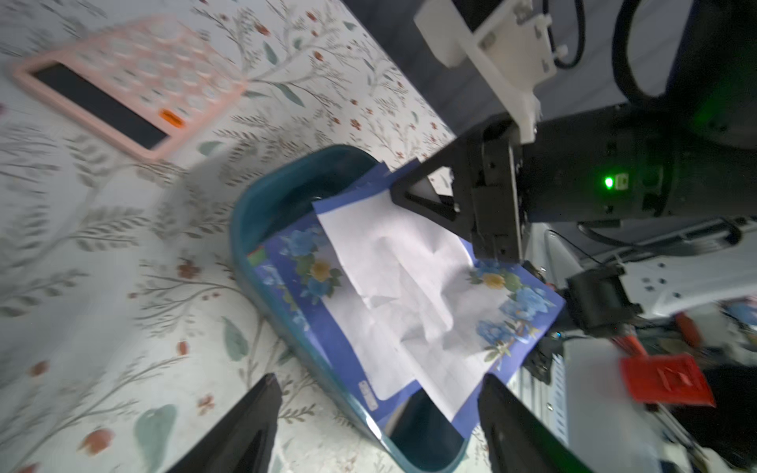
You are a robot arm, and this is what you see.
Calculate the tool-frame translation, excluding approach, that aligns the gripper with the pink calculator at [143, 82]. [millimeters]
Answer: Left: 183 mm / up: 95 mm.
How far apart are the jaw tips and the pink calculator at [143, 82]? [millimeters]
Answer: About 268 mm.
